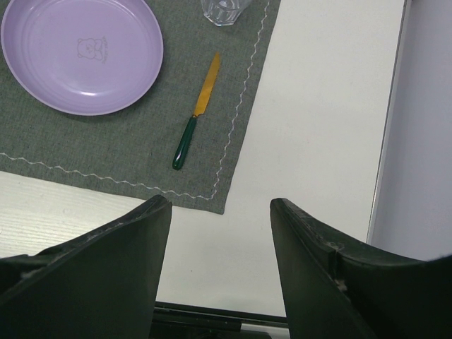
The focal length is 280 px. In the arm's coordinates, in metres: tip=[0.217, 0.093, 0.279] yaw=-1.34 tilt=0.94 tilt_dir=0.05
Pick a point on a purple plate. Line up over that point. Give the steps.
Purple plate: at (87, 56)
Where the gripper would land: (179, 188)
Gap right in the picture ~ -0.130 m
Gap up in the picture ~ 0.185 m
Picture right, in the arm's axes = (cos(yaw), sin(yaw)) = (cos(-1.34), sin(-1.34)) = (0.229, -0.973)
Picture up, in the arm's axes = (-sin(yaw), cos(yaw)) = (0.973, 0.229)
Move = gap right * picture right + gap up * picture up = -0.130 * (0.229, -0.973) + 0.185 * (0.973, 0.229) = (0.150, 0.169) m
Goal = tip + move = (0.217, 0.093) + (0.150, 0.169) = (0.367, 0.262) m
Length of the move = sqrt(0.150**2 + 0.169**2) = 0.226 m
Lined up already (within 0.02 m)? 0.226 >= 0.02, so no
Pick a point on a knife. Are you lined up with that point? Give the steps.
Knife: at (205, 95)
Where the gripper would land: (179, 188)
Gap right in the picture ~ 0.038 m
Gap up in the picture ~ 0.142 m
Picture right, in the arm's axes = (cos(yaw), sin(yaw)) = (cos(-1.34), sin(-1.34)) = (0.229, -0.973)
Picture up, in the arm's axes = (-sin(yaw), cos(yaw)) = (0.973, 0.229)
Move = gap right * picture right + gap up * picture up = 0.038 * (0.229, -0.973) + 0.142 * (0.973, 0.229) = (0.147, -0.004) m
Goal = tip + move = (0.217, 0.093) + (0.147, -0.004) = (0.364, 0.089) m
Length of the move = sqrt(0.147**2 + (-0.004)**2) = 0.147 m
Lined up (within 0.02 m)? 0.147 >= 0.02, so no
